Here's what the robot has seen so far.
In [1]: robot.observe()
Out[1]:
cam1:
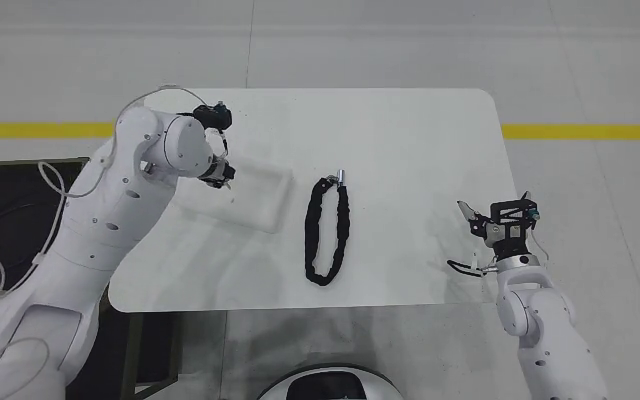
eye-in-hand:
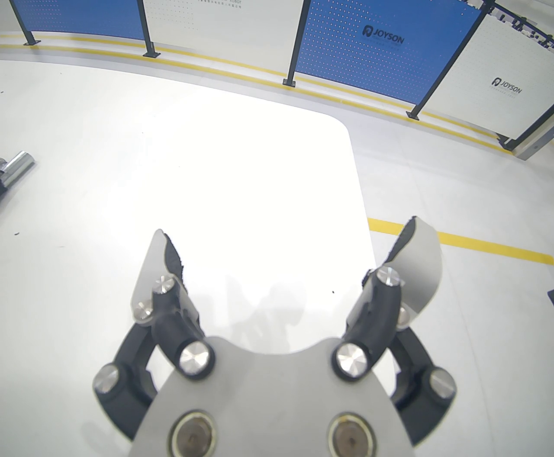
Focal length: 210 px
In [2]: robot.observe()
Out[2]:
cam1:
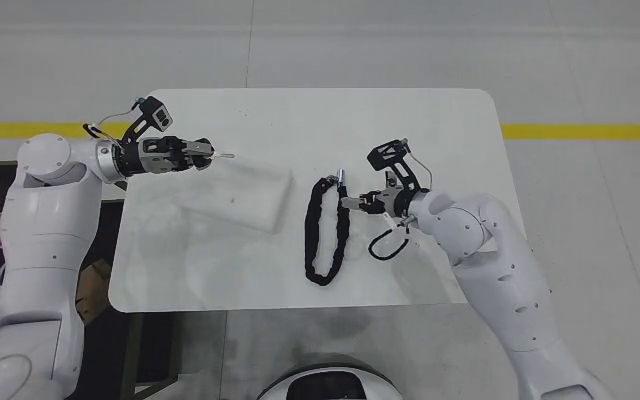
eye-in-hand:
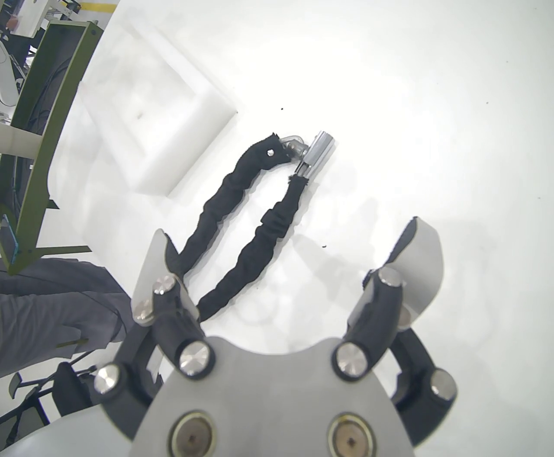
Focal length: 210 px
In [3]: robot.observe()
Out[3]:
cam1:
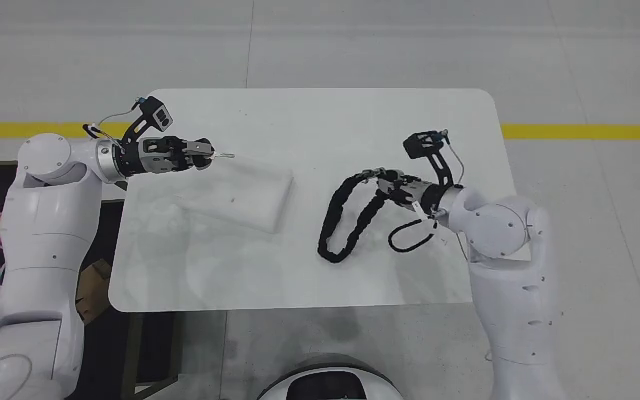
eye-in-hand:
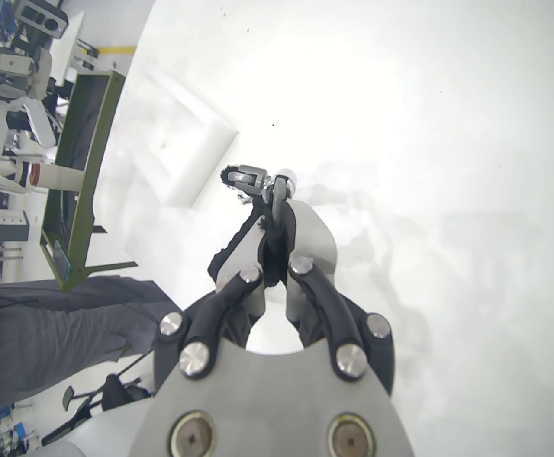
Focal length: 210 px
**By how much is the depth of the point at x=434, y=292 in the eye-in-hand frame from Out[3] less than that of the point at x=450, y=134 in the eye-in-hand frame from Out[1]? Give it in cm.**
205.0 centimeters.

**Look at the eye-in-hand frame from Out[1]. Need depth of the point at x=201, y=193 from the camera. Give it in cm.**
26.5 centimeters.

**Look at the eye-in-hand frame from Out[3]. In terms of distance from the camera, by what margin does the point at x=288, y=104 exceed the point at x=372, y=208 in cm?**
5.1 centimeters.

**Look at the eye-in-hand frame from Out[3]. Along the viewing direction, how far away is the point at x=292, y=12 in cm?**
28.0 centimeters.

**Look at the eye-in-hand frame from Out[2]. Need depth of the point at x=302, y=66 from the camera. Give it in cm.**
22.9 centimeters.

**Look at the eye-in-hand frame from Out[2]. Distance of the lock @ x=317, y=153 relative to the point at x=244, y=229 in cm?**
11.9 centimeters.

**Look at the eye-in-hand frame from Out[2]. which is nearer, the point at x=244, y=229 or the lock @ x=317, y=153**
The lock @ x=317, y=153.

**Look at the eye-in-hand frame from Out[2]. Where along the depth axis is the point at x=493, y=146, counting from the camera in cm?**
16.6 centimeters.

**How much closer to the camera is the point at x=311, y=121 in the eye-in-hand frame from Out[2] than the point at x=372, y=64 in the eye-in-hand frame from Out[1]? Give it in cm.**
174.8 centimeters.

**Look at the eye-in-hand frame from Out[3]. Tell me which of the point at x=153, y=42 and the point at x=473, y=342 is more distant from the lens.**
The point at x=153, y=42.

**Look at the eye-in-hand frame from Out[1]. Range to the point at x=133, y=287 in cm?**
19.1 centimeters.

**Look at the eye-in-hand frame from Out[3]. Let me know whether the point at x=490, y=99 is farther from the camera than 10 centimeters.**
Yes.

